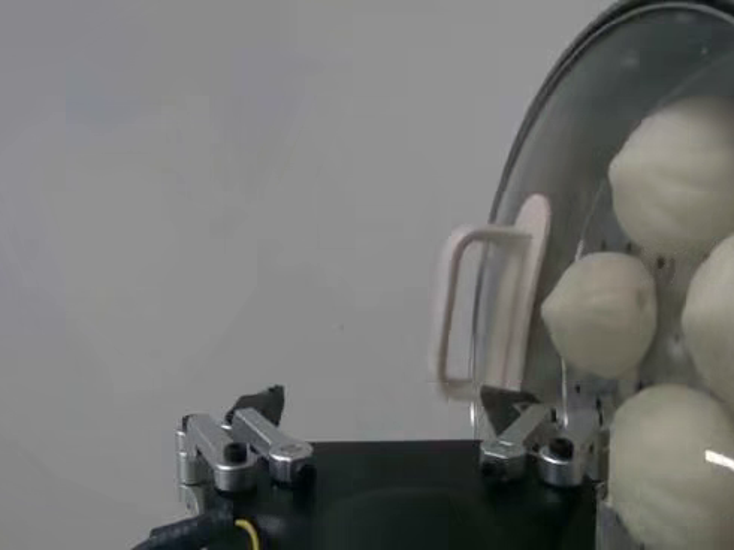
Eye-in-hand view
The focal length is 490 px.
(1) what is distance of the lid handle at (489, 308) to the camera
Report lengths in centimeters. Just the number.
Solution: 36.3
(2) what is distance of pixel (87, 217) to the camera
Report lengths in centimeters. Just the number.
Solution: 52.6
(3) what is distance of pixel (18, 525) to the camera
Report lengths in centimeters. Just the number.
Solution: 54.0
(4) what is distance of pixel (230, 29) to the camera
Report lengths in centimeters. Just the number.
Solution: 51.9
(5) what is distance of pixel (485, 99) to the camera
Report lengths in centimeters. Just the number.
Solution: 53.9
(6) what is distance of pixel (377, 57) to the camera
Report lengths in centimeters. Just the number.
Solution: 52.9
